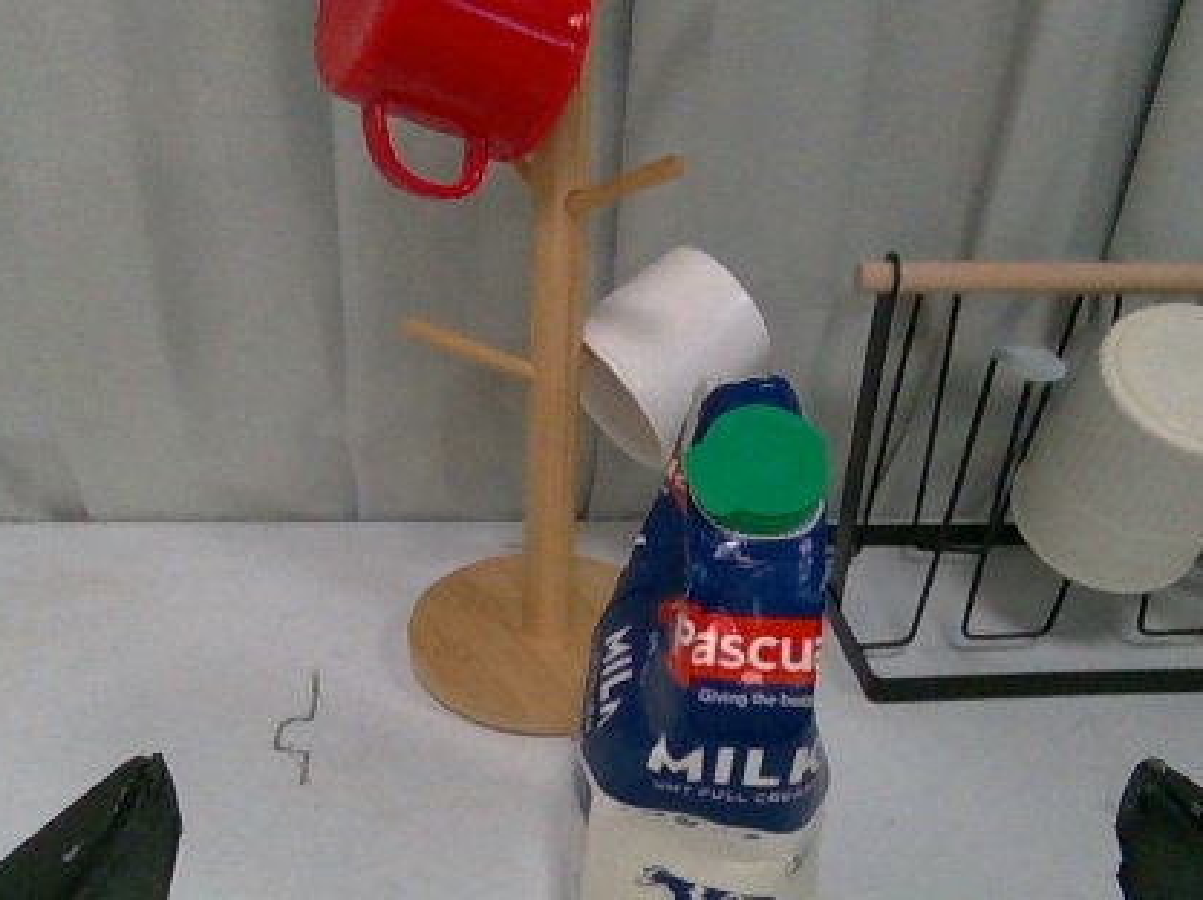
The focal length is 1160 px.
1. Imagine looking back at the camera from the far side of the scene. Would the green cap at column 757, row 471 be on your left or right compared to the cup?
left
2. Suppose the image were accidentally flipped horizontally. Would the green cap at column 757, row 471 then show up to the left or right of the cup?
left
